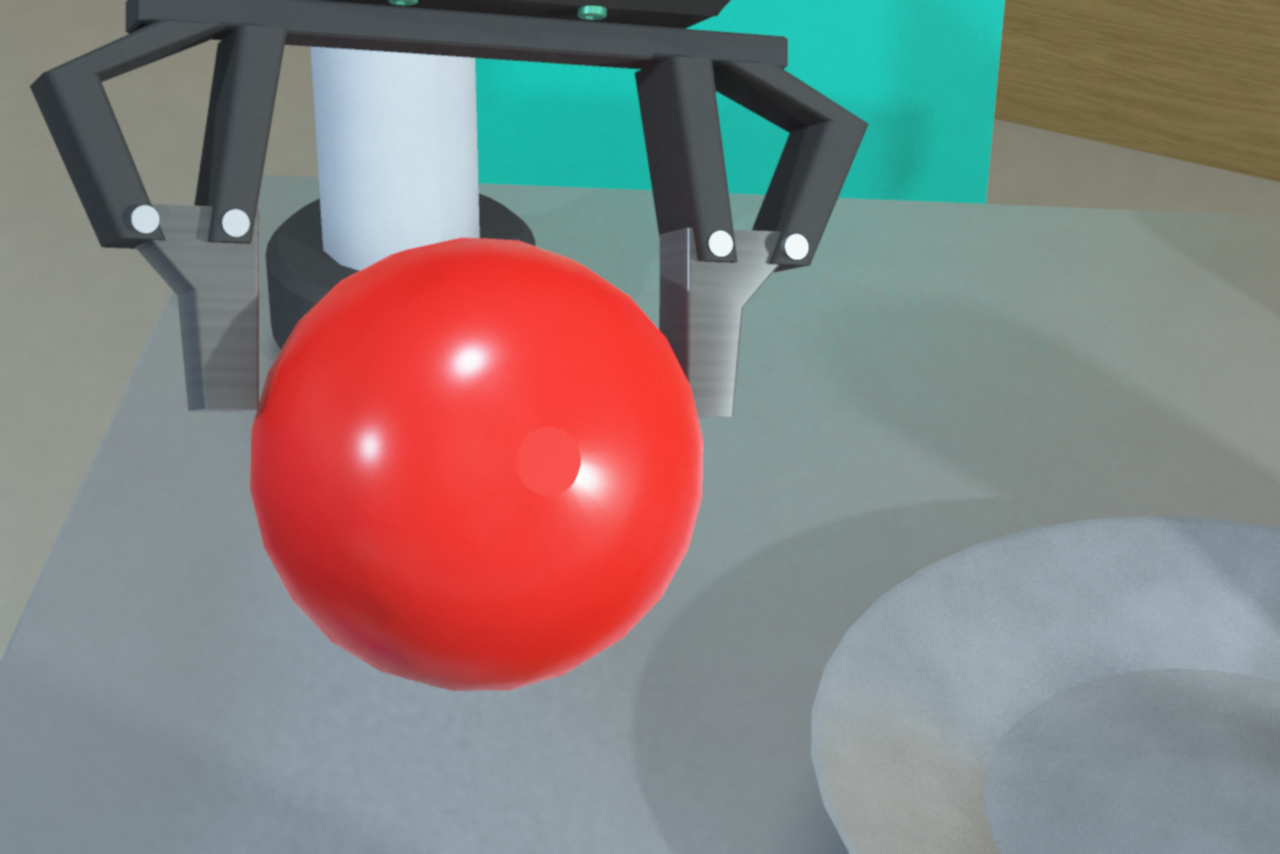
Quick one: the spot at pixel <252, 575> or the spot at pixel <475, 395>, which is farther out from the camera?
The spot at pixel <252, 575>

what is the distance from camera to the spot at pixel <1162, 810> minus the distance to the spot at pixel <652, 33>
Approximately 0.200 meters

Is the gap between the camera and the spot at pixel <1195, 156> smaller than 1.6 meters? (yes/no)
No

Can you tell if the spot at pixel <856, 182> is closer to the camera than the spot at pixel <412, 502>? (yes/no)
No

